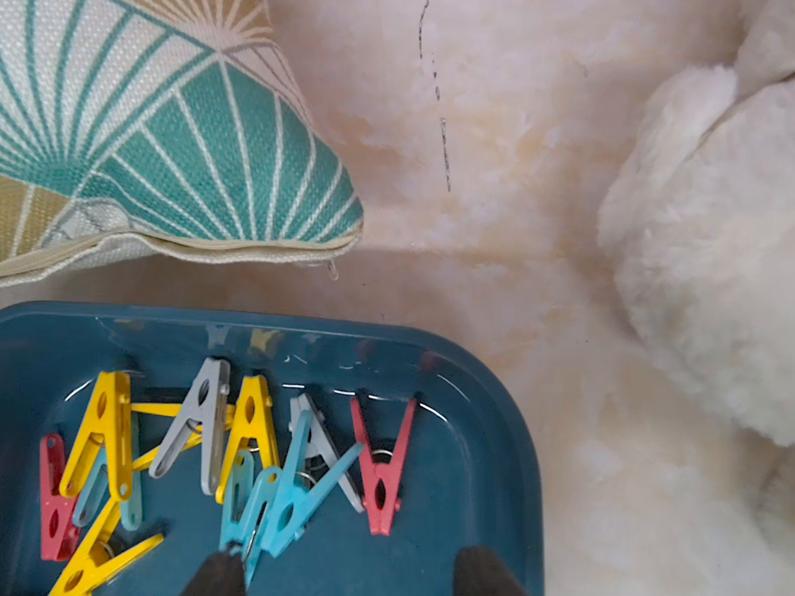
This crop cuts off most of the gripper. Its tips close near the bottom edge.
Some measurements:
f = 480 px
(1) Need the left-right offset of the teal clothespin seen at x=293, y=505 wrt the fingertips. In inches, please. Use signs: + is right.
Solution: -0.9
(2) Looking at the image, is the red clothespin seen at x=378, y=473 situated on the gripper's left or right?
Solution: right
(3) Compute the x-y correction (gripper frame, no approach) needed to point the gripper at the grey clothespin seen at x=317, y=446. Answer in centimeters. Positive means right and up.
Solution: -1.3, -5.9
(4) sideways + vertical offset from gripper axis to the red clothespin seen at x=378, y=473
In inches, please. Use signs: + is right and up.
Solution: 0.6, -2.6
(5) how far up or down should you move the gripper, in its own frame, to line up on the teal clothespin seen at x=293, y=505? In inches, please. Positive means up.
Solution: -2.9
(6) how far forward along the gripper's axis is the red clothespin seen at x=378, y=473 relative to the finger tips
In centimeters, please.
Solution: 9.9
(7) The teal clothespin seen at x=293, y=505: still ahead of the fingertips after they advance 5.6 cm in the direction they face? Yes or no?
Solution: yes
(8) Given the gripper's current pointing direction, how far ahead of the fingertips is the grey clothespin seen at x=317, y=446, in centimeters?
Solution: 10.9
